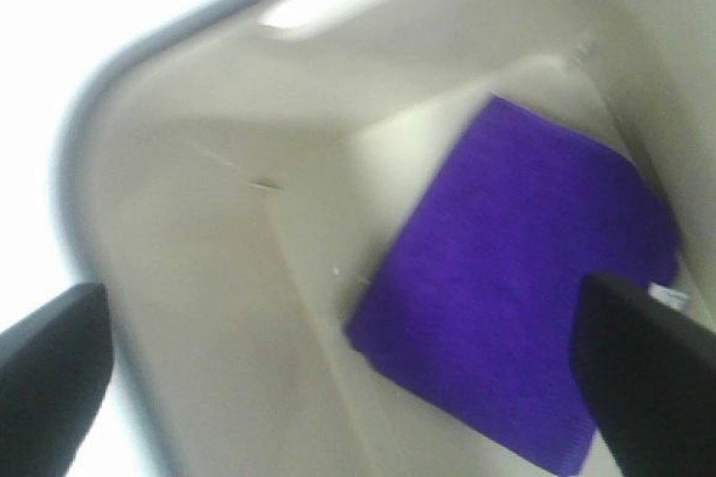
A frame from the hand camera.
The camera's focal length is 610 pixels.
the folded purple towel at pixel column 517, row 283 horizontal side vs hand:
Right.
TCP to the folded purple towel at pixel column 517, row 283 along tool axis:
18 cm.
